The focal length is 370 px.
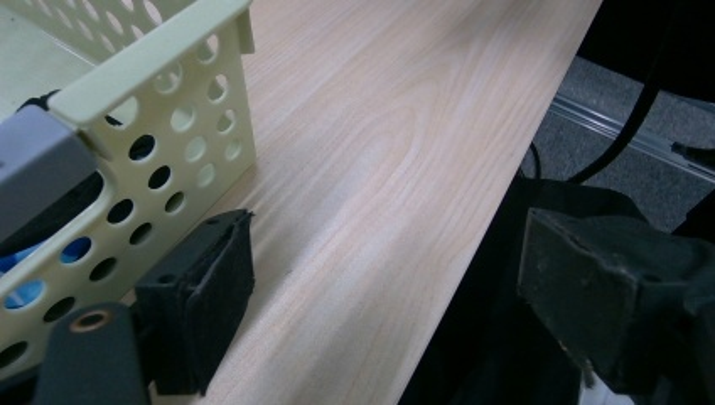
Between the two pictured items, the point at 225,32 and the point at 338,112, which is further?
the point at 338,112

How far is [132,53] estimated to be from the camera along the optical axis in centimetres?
7.9

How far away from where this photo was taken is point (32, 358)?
3.69 inches

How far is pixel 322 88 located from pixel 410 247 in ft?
0.330

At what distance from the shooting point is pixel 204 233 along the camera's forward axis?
8.2 centimetres

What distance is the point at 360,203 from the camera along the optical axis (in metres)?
0.162

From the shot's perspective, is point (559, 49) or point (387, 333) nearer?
point (387, 333)

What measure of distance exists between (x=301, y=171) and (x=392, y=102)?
0.067m

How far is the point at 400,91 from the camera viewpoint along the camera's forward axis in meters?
0.202

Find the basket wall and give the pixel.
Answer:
[152, 102]

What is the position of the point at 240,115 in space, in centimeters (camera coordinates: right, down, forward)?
(-4.3, -3.2, 13.5)

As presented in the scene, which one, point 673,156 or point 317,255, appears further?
point 673,156

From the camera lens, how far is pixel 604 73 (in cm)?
137.6

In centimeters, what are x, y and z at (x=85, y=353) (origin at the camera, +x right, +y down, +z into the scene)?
(-4.0, 2.2, 5.4)

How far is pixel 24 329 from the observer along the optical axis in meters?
0.098

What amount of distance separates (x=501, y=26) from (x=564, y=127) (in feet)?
3.715

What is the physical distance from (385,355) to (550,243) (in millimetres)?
74

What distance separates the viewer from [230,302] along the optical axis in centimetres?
8.0
